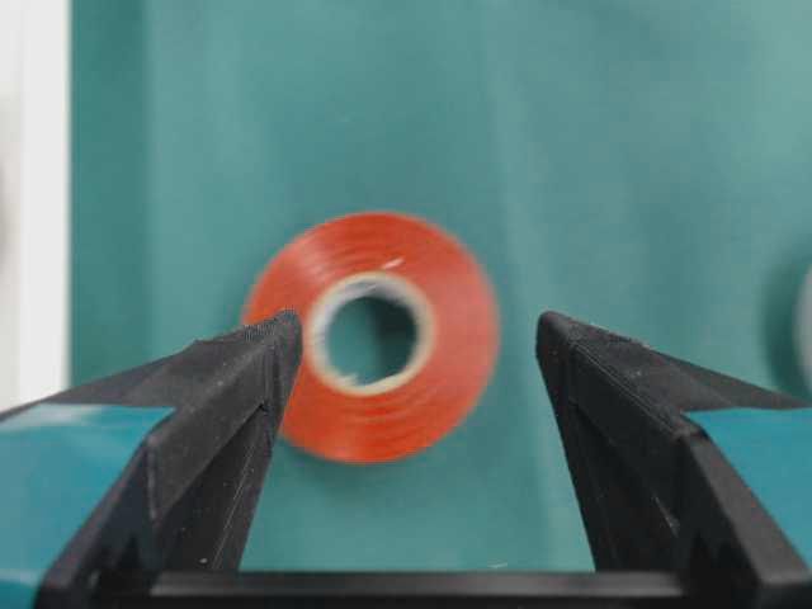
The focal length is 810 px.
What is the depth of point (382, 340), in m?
0.254
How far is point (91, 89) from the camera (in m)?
0.275
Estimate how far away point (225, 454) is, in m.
0.138
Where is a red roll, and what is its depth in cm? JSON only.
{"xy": [396, 256], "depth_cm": 24.2}
